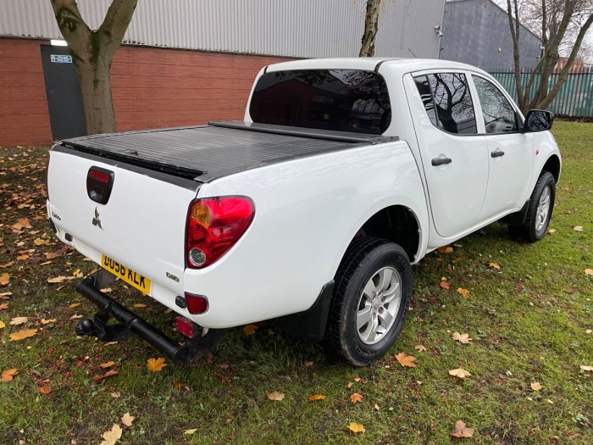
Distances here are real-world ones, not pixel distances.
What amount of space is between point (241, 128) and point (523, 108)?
12099mm

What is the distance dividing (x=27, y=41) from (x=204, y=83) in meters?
4.59

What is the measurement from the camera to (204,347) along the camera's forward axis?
2.33 m

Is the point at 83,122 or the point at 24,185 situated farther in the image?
the point at 83,122

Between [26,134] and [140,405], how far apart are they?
10.6 metres

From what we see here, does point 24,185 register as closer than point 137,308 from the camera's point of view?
No

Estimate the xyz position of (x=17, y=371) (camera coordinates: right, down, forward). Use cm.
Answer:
(-171, 91, 283)

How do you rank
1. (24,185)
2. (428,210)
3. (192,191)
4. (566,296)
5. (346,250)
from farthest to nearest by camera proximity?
(24,185)
(566,296)
(428,210)
(346,250)
(192,191)

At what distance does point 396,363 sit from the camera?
9.89ft

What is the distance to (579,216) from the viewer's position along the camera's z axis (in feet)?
20.2

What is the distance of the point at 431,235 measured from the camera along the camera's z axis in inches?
133

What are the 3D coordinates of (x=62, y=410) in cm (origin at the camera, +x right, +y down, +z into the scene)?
(-128, 103, 253)

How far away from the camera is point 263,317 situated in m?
2.28

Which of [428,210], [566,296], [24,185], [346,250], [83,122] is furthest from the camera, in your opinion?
[83,122]

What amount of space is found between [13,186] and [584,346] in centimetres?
759

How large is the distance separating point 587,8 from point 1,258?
17167 millimetres

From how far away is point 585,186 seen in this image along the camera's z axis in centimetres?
786

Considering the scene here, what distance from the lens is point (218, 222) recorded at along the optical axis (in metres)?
2.00

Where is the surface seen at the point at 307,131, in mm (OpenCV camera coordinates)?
(77, -663, 3381)

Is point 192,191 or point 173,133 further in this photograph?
point 173,133

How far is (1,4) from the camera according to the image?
396 inches

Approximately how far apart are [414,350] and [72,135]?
441 inches

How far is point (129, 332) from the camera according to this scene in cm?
277
